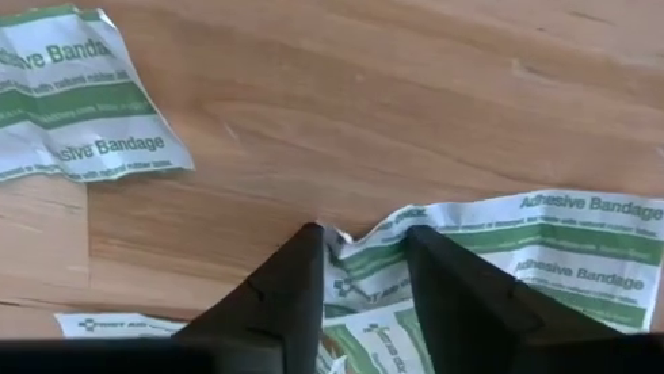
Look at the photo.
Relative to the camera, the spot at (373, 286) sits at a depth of 0.116 m.
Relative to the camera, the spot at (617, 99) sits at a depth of 0.094 m.
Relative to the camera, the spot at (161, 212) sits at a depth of 0.101 m.
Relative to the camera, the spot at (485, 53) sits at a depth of 0.085 m.
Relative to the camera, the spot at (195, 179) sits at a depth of 0.097 m.
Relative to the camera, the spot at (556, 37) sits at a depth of 0.085 m.
